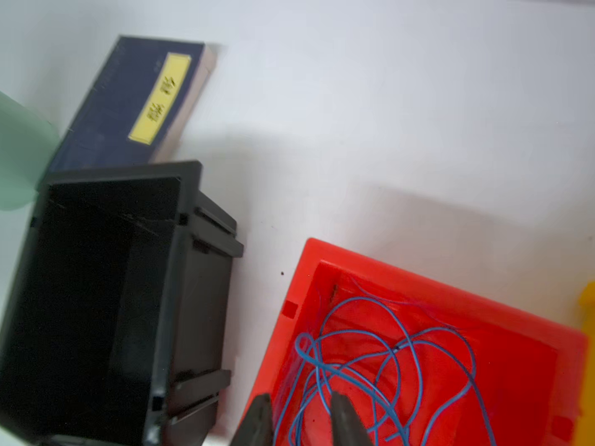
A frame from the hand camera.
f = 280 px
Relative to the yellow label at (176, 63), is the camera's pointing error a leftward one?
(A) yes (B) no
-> B
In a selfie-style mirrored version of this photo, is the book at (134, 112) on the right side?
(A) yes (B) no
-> A
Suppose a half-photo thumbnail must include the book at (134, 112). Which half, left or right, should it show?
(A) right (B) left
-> B
